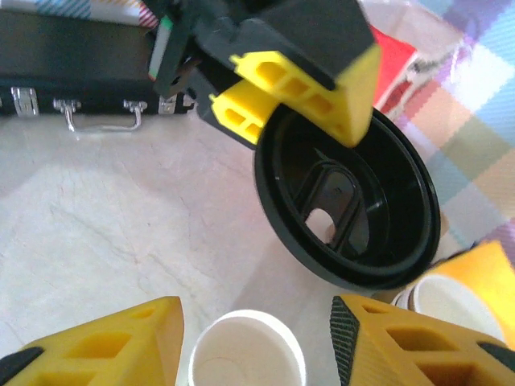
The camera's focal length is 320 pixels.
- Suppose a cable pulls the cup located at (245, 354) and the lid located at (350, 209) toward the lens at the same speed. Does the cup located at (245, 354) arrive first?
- No.
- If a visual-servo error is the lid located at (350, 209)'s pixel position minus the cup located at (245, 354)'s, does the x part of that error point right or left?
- Right.
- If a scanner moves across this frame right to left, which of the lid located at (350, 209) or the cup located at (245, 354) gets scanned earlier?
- The lid.
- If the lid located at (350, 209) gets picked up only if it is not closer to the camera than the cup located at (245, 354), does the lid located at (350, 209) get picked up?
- No.
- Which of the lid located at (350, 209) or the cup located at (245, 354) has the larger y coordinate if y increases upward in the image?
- The lid.
